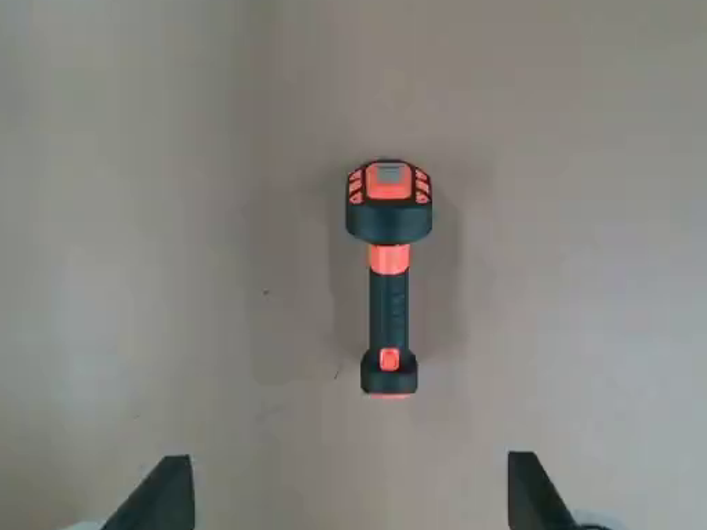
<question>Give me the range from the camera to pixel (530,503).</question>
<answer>0.110 metres.</answer>
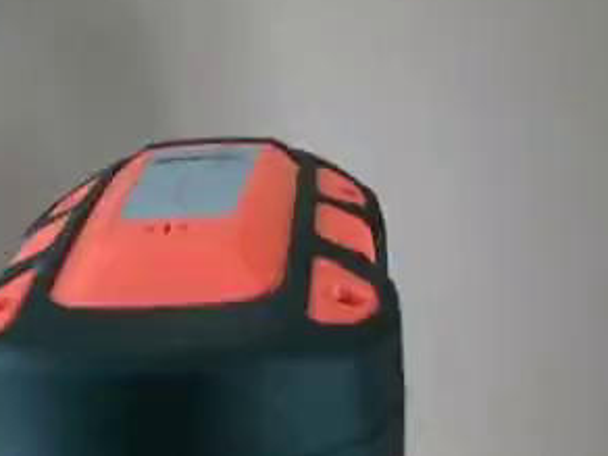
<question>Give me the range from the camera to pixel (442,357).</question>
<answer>0.391 metres.</answer>
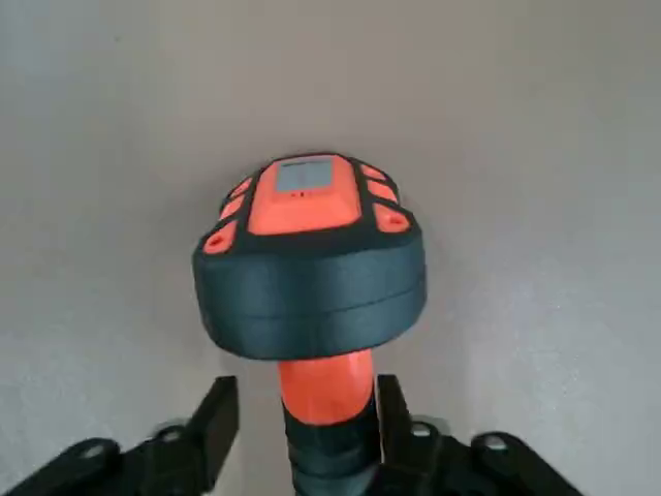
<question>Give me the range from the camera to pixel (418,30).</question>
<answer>0.176 metres.</answer>
